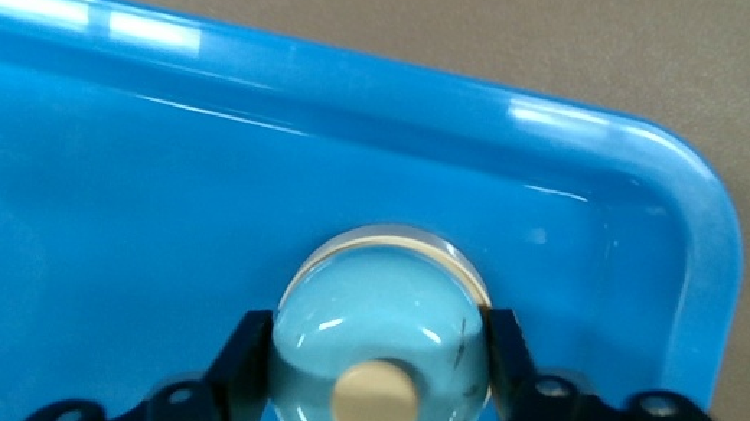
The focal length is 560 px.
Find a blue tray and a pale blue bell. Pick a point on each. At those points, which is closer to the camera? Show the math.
Blue tray: at (124, 173), depth ≈ 16.5 cm
Pale blue bell: at (382, 310), depth ≈ 13.2 cm
Comparison: 13.2 < 16.5
Closer: pale blue bell
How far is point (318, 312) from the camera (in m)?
0.13
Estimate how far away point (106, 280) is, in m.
0.17
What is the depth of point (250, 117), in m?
0.16
